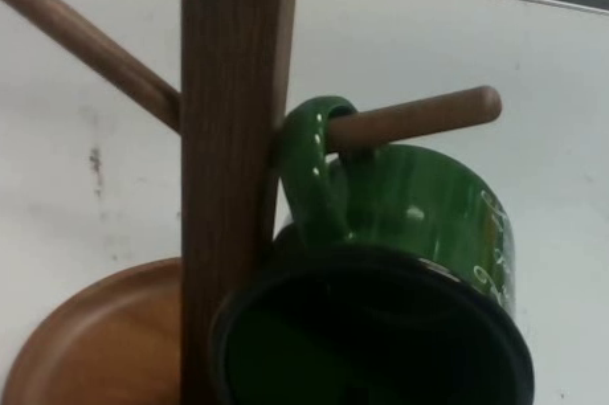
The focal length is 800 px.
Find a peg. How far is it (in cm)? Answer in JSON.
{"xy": [411, 119], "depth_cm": 20.5}
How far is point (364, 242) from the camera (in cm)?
20.6
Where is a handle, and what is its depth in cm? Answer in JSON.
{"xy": [310, 163], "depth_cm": 20.5}
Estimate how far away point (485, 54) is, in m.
0.57
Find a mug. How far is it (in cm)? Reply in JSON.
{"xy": [372, 373], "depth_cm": 26.4}
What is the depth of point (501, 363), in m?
0.22
